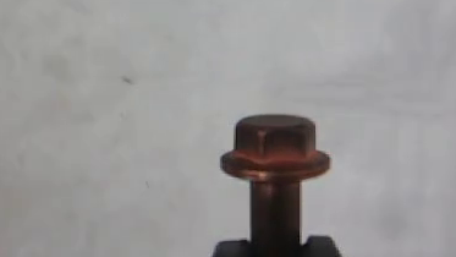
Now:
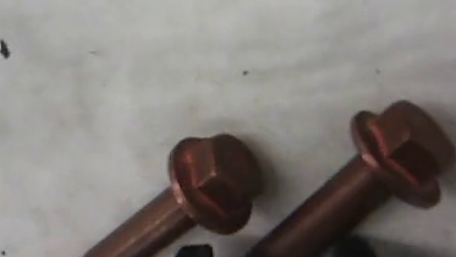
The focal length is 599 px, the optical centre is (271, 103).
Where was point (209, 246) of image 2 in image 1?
on the gripper
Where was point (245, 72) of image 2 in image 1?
out of view
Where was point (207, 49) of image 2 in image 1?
out of view
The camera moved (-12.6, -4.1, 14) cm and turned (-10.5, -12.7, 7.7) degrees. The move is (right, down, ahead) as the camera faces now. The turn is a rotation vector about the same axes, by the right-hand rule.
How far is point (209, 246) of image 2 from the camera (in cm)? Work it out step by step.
Match in image 1: it moves with the camera, so can't triangulate
Depth ≈ 11.5 cm
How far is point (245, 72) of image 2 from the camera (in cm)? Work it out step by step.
Match in image 1: out of view, so can't triangulate
Depth ≈ 12.2 cm
